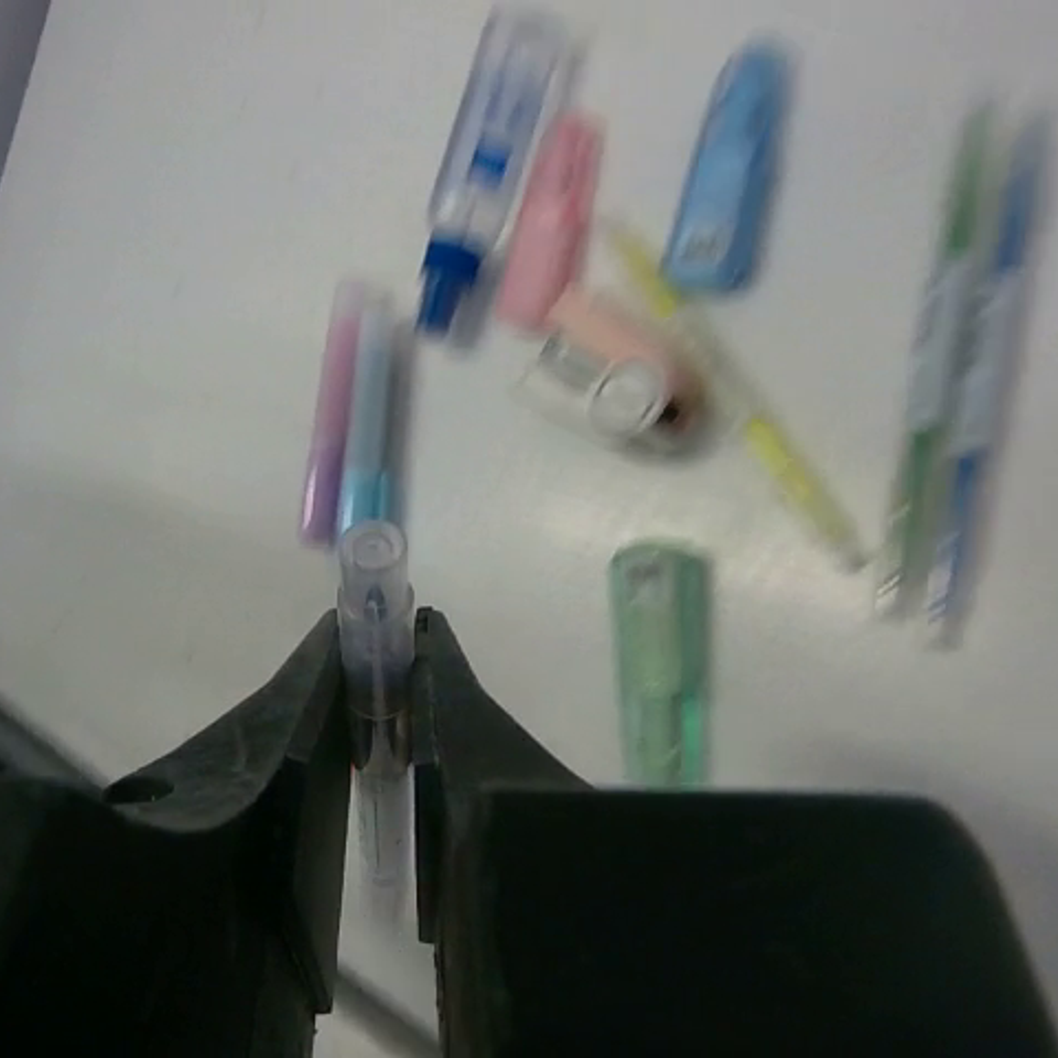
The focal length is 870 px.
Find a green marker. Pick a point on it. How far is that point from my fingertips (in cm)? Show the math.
Where the fingertips would meet: at (384, 634), depth ≈ 14.9 cm
Green marker: at (940, 340), depth ≈ 23.7 cm
Forward = object depth - fingertip depth = 23.7 - 14.9 = 8.8 cm
Right of the fingertips ≈ 15.0 cm
Down from the fingertips ≈ -6.9 cm
Straight-line distance = √(forward² + right² + down²) = √(8.8² + 15.0² + (-6.9)²) = 18.7 cm
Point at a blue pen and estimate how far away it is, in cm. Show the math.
Pixel: (984, 375)
Opposite edges: (932, 634), (1039, 118)
Apparent size = √((1039 - 932)² + (634 - 118)²) = 527 px
Actual size ≈ 14.2 cm
Distance = focal length · actual size / apparent size = 870 · 14.2 / 527 = 23.4 cm
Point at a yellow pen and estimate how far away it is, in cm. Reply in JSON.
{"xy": [803, 490], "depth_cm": 25.3}
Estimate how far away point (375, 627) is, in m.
0.122
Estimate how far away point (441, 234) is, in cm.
33.4
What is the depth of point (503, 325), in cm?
33.5
